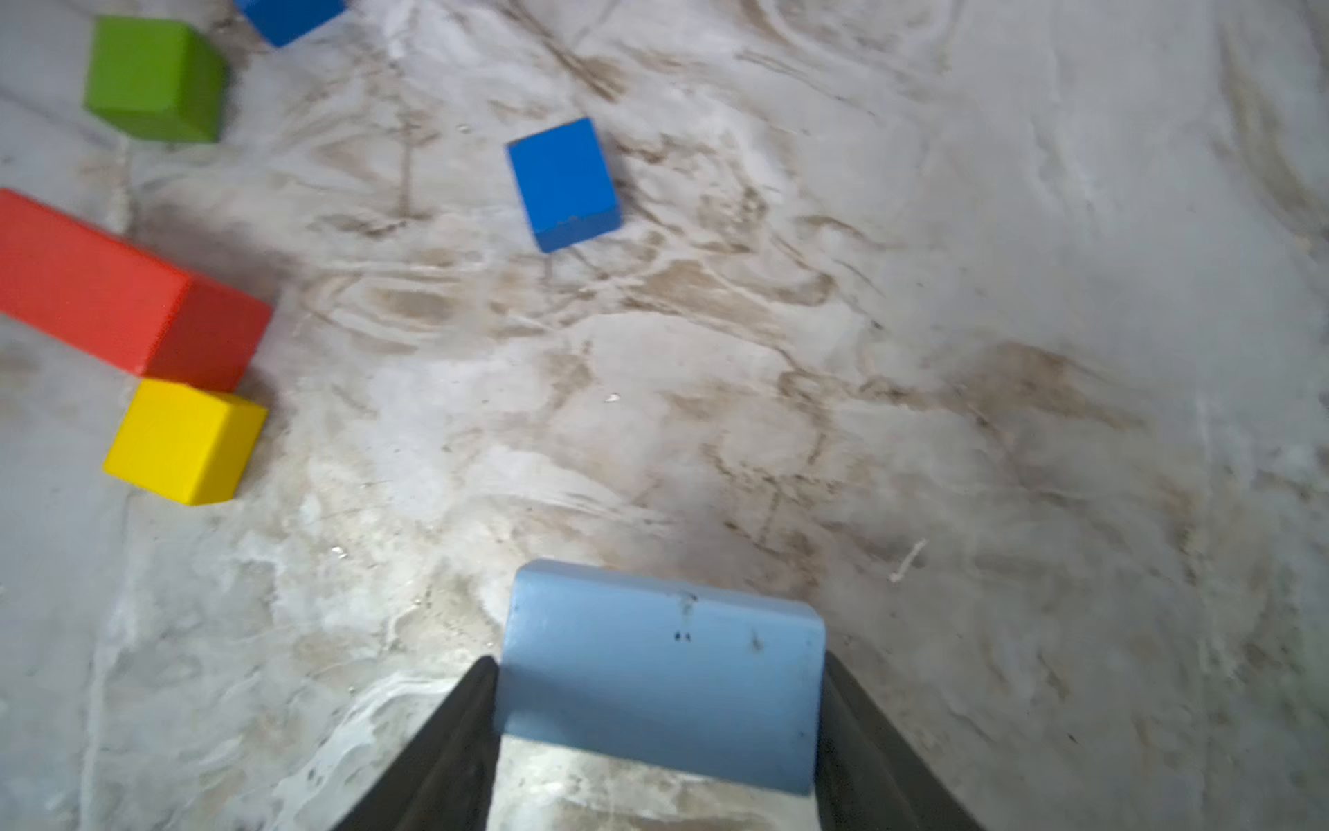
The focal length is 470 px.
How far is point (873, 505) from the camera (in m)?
0.16
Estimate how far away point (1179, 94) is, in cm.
17.1
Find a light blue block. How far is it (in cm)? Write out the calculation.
Position in the image: (648, 670)
Edge pixels: (503, 648), (820, 701)
Apparent span = sqrt((820 - 503)^2 + (701 - 648)^2) = 321 px
Real span: about 5.9 cm
Distance = focal length * real span / apparent span = 470 * 5.9 / 321 = 8.6 cm
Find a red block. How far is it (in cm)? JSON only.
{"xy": [168, 324], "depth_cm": 12.9}
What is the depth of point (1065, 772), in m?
0.15
